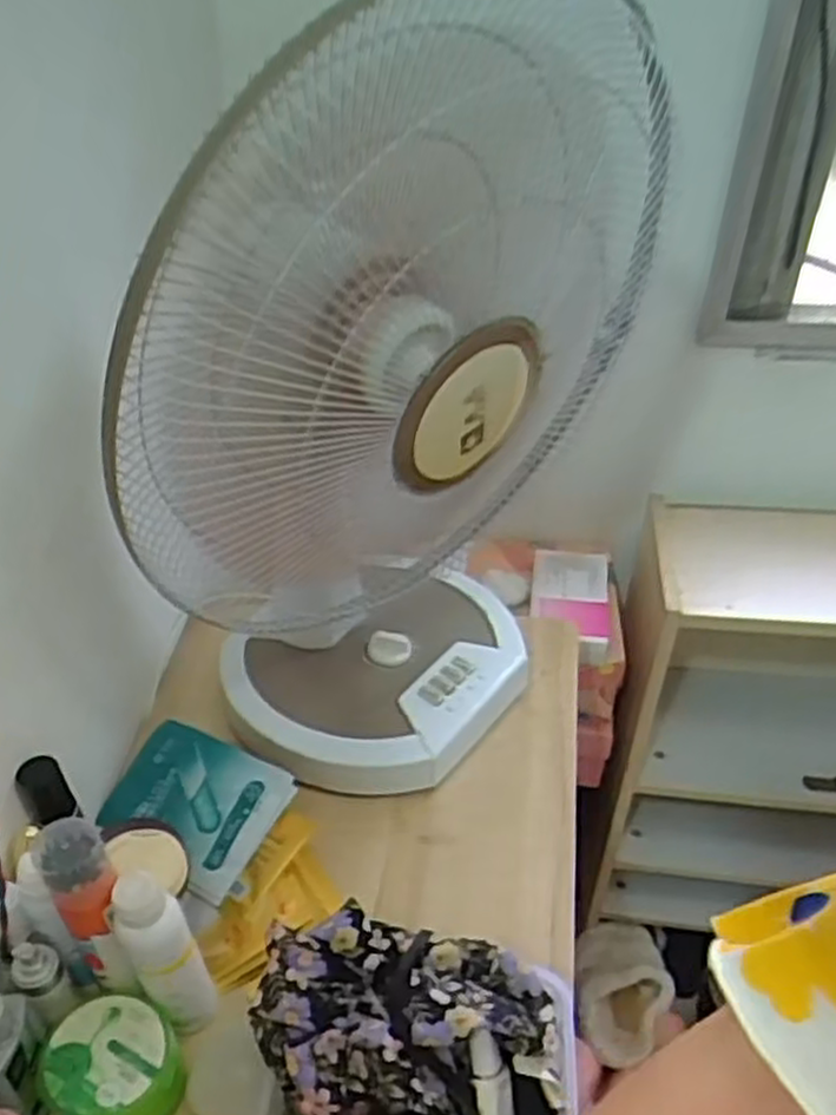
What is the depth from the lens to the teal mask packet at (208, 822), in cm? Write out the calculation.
Edge pixels: (129, 763), (260, 847)
True span parallel to the image plane ≈ 14.8 cm
Apparent span = √((260 - 129)² + (847 - 763)²) = 156 px
Focal length ≈ 890 px
Distance = focal length × true span / apparent span = 890 × 14.8 / 156 = 84.4 cm
